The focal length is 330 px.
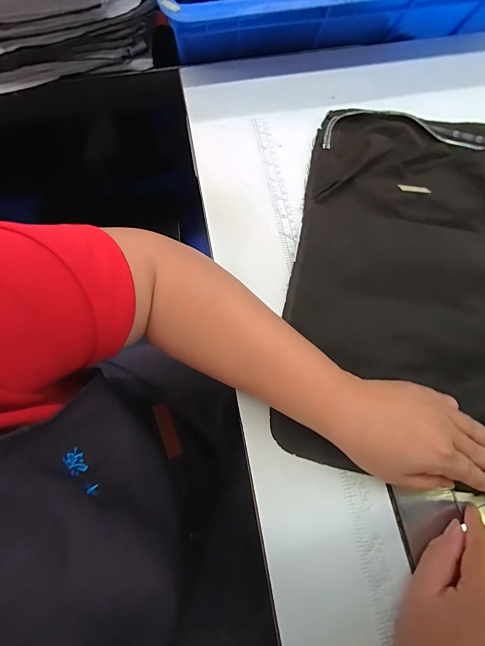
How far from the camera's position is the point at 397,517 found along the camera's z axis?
29.5cm

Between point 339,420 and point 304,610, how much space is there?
16.1cm

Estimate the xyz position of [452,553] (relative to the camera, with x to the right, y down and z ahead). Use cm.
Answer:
(16.6, 17.9, 25.9)

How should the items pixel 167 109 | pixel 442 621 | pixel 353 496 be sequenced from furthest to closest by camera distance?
pixel 167 109 → pixel 353 496 → pixel 442 621

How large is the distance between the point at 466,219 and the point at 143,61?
47.0 cm

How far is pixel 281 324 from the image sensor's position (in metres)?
0.29

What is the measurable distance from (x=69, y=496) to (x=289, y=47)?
0.57 meters

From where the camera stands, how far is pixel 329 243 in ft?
1.17

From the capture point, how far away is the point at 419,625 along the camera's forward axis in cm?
24.8

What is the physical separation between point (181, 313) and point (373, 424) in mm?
181

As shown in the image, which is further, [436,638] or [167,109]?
[167,109]

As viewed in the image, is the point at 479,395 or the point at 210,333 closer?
the point at 210,333

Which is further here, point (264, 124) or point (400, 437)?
point (264, 124)

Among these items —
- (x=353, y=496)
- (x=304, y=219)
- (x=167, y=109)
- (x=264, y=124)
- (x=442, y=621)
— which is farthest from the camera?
(x=167, y=109)

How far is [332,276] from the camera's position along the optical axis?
346 millimetres

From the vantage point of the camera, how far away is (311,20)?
0.40 meters

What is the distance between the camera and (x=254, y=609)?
16.62 inches

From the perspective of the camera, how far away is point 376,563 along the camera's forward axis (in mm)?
285

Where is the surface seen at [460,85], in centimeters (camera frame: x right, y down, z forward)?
(30.6, -33.3, 43.2)

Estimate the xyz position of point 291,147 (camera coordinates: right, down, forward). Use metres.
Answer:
(0.065, -0.224, 0.407)

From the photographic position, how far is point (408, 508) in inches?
11.58

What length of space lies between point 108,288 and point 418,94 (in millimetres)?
482

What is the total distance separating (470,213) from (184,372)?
41.3 cm
